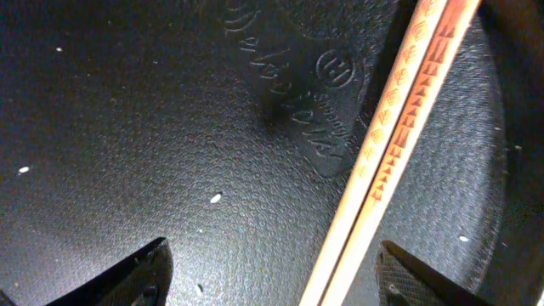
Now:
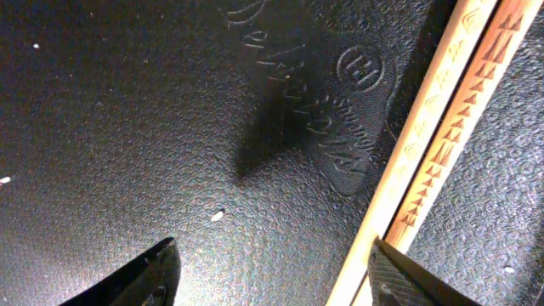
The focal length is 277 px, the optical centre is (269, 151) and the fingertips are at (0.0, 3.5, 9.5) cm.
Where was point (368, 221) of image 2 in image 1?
[345, 200]
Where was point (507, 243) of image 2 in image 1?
[460, 215]
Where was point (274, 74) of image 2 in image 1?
[265, 73]
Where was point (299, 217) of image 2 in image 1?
[287, 197]
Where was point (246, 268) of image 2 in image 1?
[241, 245]
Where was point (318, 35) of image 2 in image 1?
[300, 41]
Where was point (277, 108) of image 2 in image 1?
[267, 102]
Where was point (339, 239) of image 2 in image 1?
[321, 216]
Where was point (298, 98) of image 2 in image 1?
[284, 93]
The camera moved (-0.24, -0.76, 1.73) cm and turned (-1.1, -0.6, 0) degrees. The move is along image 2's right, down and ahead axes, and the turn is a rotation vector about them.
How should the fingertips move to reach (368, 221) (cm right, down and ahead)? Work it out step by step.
Same point in image 1: (345, 200)
Lens distortion: small
Without the rotation = (345, 200) rotated by (1.1, 0.6, 0) degrees = (348, 195)
Disparity in y = 195 − 221 = -26 px
Pixels from centre = 195 − 151 = 44 px
Depth = (focal length × move down − pixels from centre × move ahead) ÷ disparity = (277 × (-0.76) − 44 × 1.73) ÷ (-26) = (-210.52 − 76.12) ÷ (-26) = -286.64 ÷ (-26) = 11.0 cm
Right of the camera = (x − centre x) × depth ÷ focal length = (368 − 269) × 11.0 ÷ 277 = 3.9 cm
Down from the camera = (y − centre y) × depth ÷ focal length = (221 − 151) × 11.0 ÷ 277 = 2.8 cm
From the fingertips = (right, down, depth) − fingertips = (3.9, 2.8, 11.0) − (0.0, 3.5, 9.5) = (3.9, -0.7, 1.5) cm
If I closed now, would that point be between the fingertips? no
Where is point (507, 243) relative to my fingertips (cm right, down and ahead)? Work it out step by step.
Same point in image 1: (460, 215)
Lens distortion: small
Without the rotation = (460, 215) rotated by (1.1, 0.6, 0) degrees = (463, 210)
Disparity in x = 463 − 507 = -44 px
Pixels from centre = 463 − 269 = 194 px
Depth = (focal length × move right − pixels from centre × move ahead) ÷ disparity = (277 × (-0.24) − 194 × 1.73) ÷ (-44) = (-66.48 − 335.62) ÷ (-44) = -402.1 ÷ (-44) = 9.1 cm
Right of the camera = (x − centre x) × depth ÷ focal length = (507 − 269) × 9.1 ÷ 277 = 7.8 cm
Down from the camera = (y − centre y) × depth ÷ focal length = (243 − 151) × 9.1 ÷ 277 = 3.0 cm
From the fingertips = (right, down, depth) − fingertips = (7.8, 3.0, 9.1) − (0.0, 3.5, 9.5) = (7.8, -0.5, -0.4) cm
If I closed now, would that point be between the fingertips? no
